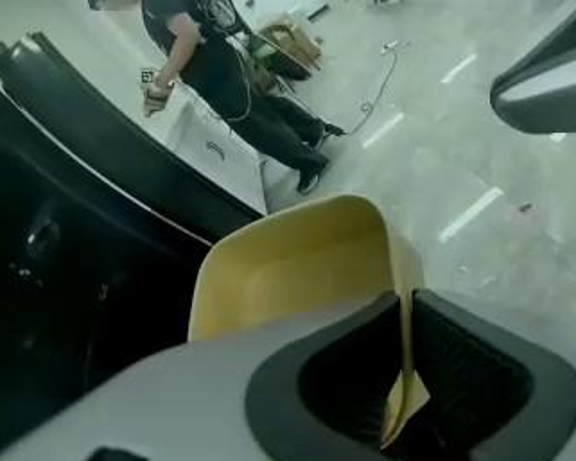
* **the surface at (519, 149) distance from viewpoint:** 76.9 cm.
* **the surface at (286, 2) observed depth:** 396.6 cm.
* **depth at the surface at (275, 205):** 176.9 cm.
* **the surface at (234, 60) range from camera:** 116.0 cm.
* **camera-to-surface at (436, 29) distance:** 151.5 cm.
* **deeper of the surface at (499, 198) and the surface at (524, 24):** The surface at (524, 24).
